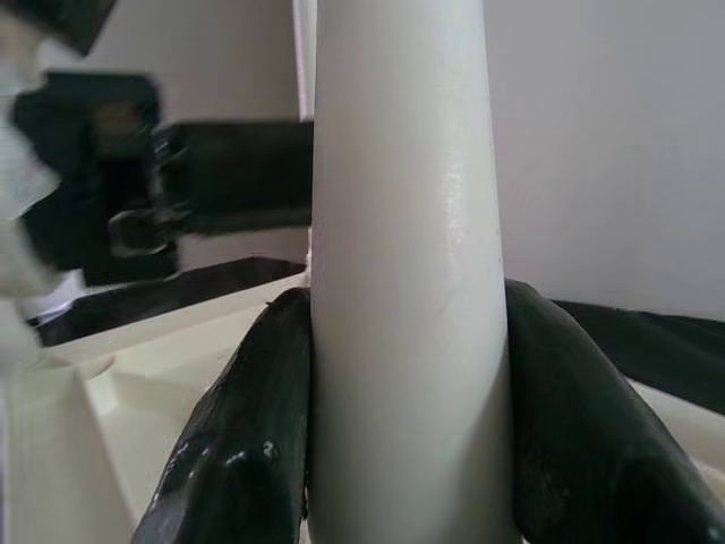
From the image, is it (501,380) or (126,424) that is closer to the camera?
(501,380)

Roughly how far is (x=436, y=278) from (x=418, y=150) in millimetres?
20

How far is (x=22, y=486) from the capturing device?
0.985 ft

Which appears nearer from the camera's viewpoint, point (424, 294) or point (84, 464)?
point (424, 294)

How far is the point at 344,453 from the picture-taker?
68mm

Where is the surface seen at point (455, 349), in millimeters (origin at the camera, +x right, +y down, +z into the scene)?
(13, 12, 67)

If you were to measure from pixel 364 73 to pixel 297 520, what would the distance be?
67mm

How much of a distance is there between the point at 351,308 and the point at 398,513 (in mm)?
30

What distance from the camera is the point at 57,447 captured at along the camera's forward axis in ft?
1.10

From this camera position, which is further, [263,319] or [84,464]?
[84,464]

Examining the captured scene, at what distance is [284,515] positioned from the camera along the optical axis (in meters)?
0.06

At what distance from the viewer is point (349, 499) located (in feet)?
0.22

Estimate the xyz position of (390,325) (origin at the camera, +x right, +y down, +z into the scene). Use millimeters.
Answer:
(4, 9, 68)

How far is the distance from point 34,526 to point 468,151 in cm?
33.7

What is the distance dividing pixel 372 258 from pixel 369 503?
0.04m

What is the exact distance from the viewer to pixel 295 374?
0.07 metres

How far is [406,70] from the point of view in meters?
0.07

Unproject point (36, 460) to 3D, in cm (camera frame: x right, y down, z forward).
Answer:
(-23.2, 13.7, 32.3)

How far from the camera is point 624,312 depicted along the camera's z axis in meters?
0.46

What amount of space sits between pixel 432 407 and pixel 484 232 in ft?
0.09

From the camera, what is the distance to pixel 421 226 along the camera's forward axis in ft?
0.23
